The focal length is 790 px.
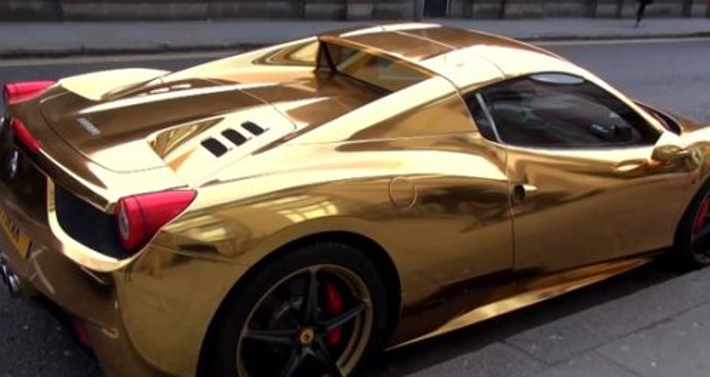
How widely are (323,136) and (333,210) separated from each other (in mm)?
367

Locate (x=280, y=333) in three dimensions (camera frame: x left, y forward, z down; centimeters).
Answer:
(27, 287, 53)

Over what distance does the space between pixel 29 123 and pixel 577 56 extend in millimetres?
12142

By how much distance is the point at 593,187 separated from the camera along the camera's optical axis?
366cm

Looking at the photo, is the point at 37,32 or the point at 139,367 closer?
the point at 139,367

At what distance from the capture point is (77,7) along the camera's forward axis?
1345cm

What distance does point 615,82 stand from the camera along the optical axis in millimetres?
11231

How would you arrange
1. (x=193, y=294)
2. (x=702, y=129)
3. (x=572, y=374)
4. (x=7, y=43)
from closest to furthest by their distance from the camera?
(x=193, y=294)
(x=572, y=374)
(x=702, y=129)
(x=7, y=43)

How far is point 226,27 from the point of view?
46.4 feet

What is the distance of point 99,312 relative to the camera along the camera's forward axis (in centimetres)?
263

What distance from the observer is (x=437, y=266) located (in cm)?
317

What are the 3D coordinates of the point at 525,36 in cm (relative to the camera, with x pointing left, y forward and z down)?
(-353, 1620, -316)

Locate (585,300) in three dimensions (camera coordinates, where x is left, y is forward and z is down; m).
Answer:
(-1.21, 4.11, 0.59)

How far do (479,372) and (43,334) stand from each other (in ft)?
6.21

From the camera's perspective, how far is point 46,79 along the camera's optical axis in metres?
9.10

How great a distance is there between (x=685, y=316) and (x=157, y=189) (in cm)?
263

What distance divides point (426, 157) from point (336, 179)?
457 millimetres

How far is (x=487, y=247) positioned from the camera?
130 inches

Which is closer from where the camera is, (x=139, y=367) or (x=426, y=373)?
(x=139, y=367)

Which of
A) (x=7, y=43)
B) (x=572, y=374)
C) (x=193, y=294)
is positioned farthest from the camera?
(x=7, y=43)

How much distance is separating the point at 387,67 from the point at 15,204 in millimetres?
1665

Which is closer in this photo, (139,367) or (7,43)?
(139,367)

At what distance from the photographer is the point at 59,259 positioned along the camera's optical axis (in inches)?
108
